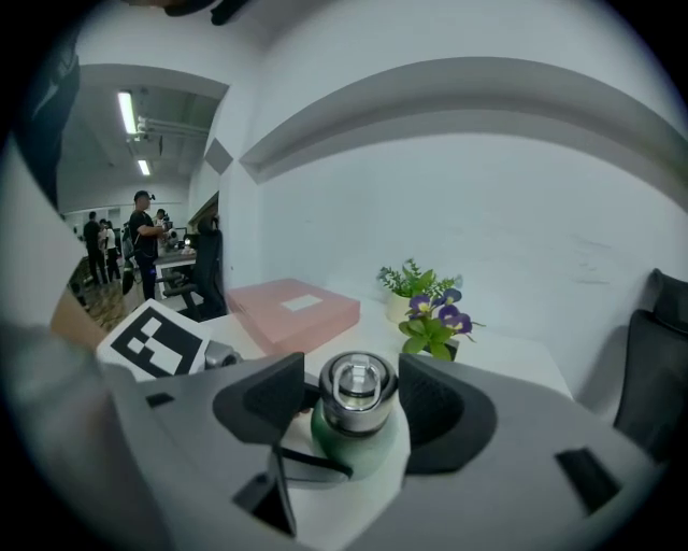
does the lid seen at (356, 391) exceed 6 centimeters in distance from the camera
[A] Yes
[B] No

[A] Yes

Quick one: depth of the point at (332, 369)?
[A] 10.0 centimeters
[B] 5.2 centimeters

[A] 10.0 centimeters

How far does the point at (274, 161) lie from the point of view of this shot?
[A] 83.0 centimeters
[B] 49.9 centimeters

[A] 83.0 centimeters

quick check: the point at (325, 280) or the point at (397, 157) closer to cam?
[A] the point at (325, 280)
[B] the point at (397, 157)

[B] the point at (397, 157)

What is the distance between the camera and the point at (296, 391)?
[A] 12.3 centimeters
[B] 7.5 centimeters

[B] 7.5 centimeters

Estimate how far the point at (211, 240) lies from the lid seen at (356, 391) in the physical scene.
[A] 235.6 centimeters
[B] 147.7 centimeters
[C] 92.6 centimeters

[B] 147.7 centimeters

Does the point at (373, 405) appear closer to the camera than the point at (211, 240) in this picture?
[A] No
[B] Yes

[B] Yes

